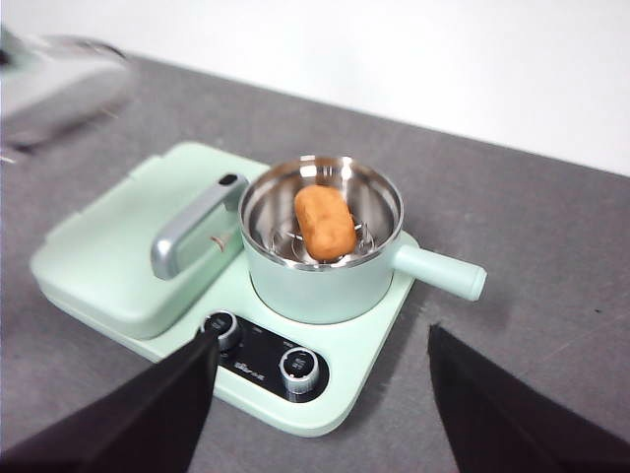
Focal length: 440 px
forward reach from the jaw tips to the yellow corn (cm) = not found
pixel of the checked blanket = not in this picture
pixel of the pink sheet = no pink sheet visible
straight side handle pixel = (443, 271)
